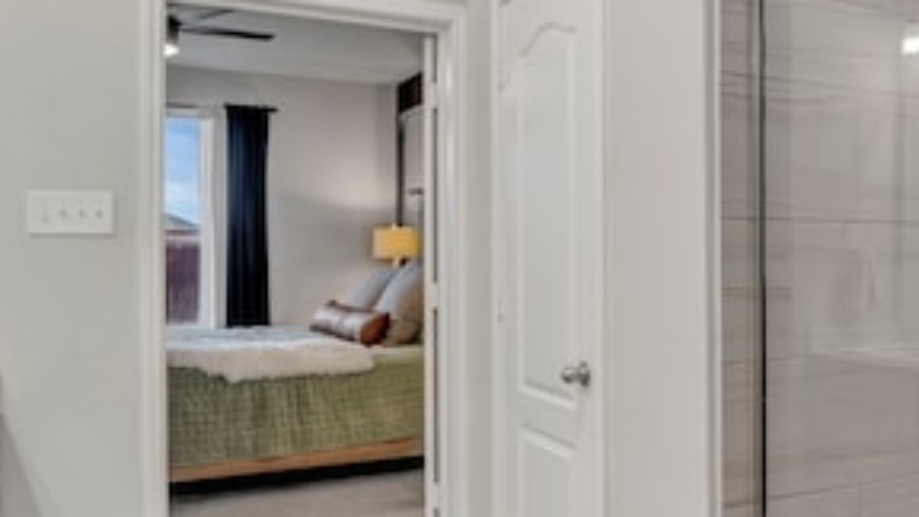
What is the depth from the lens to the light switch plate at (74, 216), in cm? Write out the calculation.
Edges: (24, 213), (113, 213)
Physical span parallel to the image plane ≈ 24.8 cm
Span in the image = 113 - 24 = 89 px
Focal length ≈ 900 px
Distance = focal length × physical span / span in the image = 900 × 24.8 / 89 = 250.8 cm
